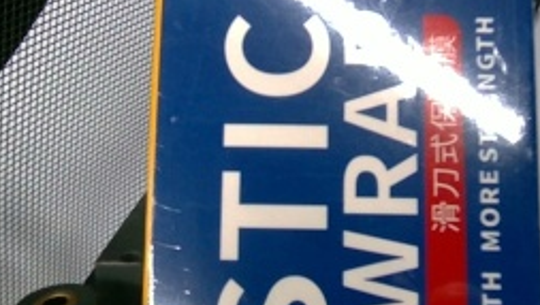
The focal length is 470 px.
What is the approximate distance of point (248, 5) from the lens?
0.07m

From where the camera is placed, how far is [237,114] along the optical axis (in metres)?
0.07

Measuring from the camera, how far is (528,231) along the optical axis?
0.215ft

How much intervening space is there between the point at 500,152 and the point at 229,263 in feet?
0.14

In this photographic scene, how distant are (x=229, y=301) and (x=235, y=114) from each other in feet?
0.09

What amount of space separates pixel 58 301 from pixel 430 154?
0.202 feet

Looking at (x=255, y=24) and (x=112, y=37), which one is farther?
(x=112, y=37)

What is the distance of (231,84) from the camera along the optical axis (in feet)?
0.23

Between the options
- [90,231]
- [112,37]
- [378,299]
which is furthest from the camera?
[112,37]

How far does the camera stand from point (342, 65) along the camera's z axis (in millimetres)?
71

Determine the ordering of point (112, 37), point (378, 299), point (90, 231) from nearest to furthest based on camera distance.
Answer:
point (378, 299)
point (90, 231)
point (112, 37)

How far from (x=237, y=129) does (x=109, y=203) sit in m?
0.26

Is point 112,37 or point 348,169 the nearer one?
point 348,169

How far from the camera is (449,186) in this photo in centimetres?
6.7

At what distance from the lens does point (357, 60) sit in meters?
0.07

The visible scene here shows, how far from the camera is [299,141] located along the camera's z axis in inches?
2.73

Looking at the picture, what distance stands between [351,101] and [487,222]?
2.7cm

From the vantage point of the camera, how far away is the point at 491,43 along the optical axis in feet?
0.23

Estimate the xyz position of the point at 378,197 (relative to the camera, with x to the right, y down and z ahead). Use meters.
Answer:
(0.016, 0.007, 0.068)

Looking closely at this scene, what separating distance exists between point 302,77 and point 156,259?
35mm

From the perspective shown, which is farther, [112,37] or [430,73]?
[112,37]

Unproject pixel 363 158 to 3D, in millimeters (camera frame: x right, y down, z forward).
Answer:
(14, 1, 69)

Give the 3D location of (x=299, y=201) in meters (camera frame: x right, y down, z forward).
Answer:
(0.004, 0.007, 0.068)
